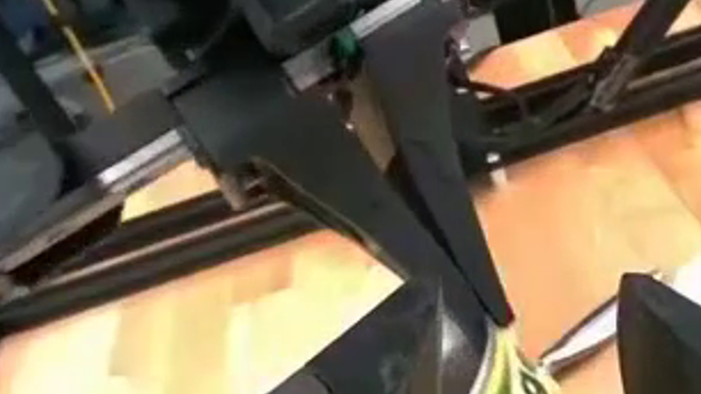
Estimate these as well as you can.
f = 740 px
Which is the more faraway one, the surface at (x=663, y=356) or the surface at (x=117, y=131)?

The surface at (x=117, y=131).

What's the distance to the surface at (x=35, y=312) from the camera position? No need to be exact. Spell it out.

Sixty-two centimetres.

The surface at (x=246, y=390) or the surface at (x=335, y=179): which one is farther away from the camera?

The surface at (x=246, y=390).

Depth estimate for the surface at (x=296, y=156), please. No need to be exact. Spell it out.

Seventeen centimetres.

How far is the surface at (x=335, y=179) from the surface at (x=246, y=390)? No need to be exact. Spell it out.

Thirty-six centimetres.

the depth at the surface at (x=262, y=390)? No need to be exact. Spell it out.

Forty-nine centimetres.

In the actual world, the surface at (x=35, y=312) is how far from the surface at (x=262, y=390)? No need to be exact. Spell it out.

Twenty-three centimetres.

